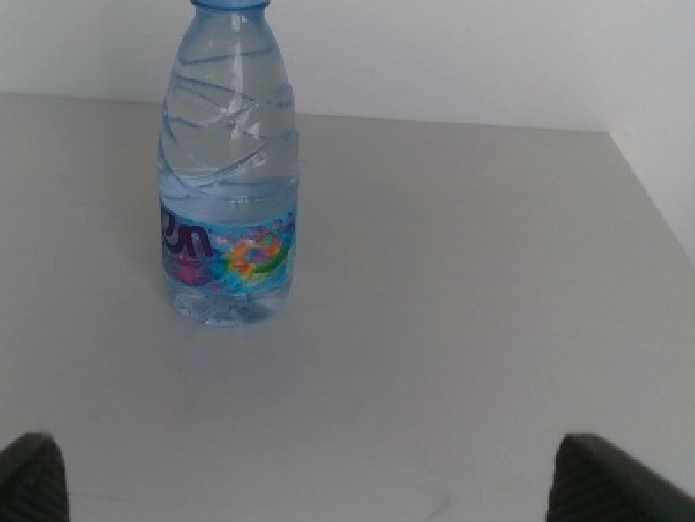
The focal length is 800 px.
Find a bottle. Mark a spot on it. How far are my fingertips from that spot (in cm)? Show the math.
Where the fingertips would meet: at (307, 492), depth ~ 11.9 cm
Bottle: at (228, 133), depth ~ 33.7 cm
Forward = object depth - fingertip depth = 33.7 - 11.9 = 21.8 cm
Right of the fingertips ~ -2.0 cm
Down from the fingertips ~ -9.3 cm
Total distance = sqrt(forward**2 + right**2 + down**2) = sqrt(21.8**2 + (-2.0)**2 + (-9.3)**2) = 23.8 cm
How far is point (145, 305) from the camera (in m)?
0.406
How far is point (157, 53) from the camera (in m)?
0.610
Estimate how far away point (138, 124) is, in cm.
61.4
